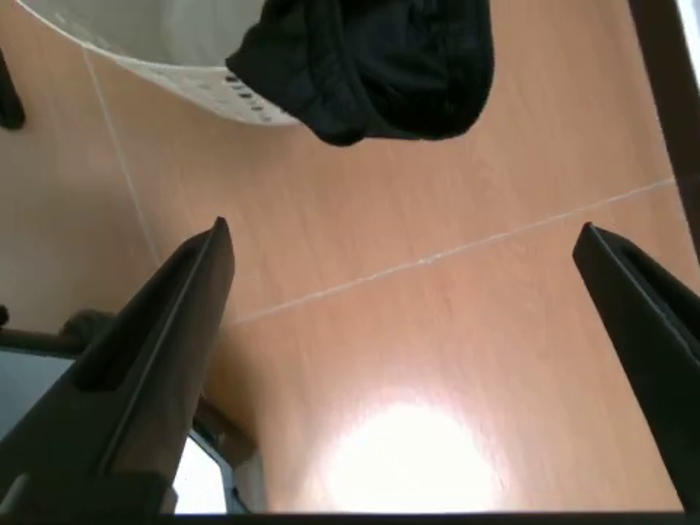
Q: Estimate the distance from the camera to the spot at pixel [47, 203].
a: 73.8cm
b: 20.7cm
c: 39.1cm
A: a
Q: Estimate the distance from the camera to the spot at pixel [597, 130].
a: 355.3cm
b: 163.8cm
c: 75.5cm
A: c
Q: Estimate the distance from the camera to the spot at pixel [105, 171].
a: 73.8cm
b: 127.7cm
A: a
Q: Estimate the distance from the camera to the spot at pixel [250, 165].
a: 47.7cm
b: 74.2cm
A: b
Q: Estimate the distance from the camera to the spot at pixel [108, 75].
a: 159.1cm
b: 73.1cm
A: b
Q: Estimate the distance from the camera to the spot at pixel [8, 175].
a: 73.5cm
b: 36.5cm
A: a
